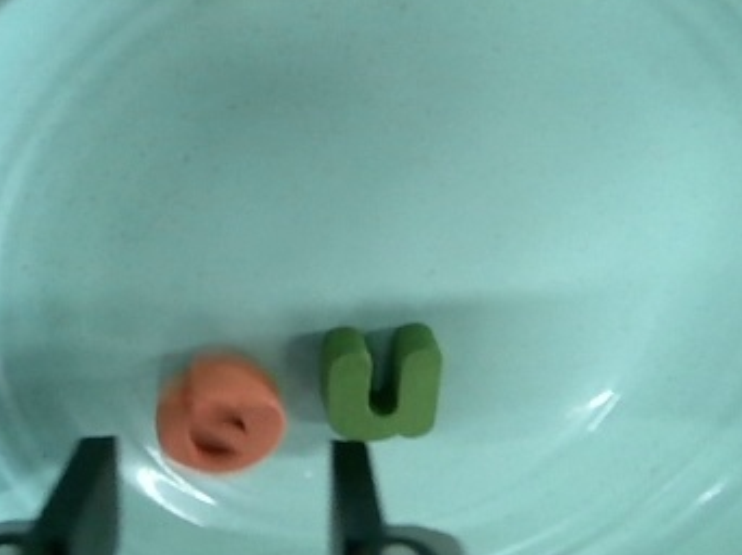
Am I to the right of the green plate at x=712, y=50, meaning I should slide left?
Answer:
no
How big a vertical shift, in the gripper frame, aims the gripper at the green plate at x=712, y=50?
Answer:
up 84 millimeters
